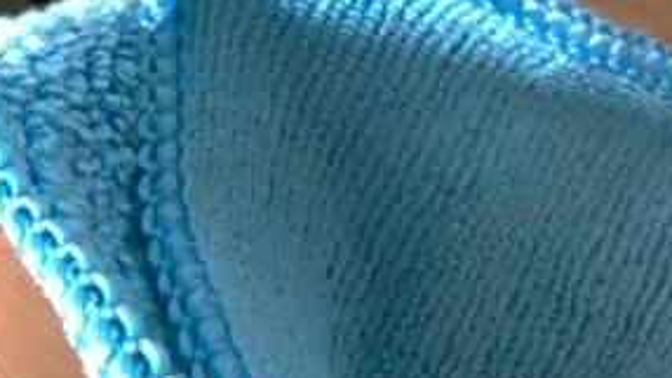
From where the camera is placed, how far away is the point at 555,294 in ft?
0.42

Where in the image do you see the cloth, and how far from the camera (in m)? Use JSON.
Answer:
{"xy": [562, 257], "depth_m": 0.128}

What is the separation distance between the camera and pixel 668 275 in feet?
0.42

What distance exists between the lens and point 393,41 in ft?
0.40

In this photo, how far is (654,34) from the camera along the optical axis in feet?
0.60

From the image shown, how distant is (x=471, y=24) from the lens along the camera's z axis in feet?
0.40
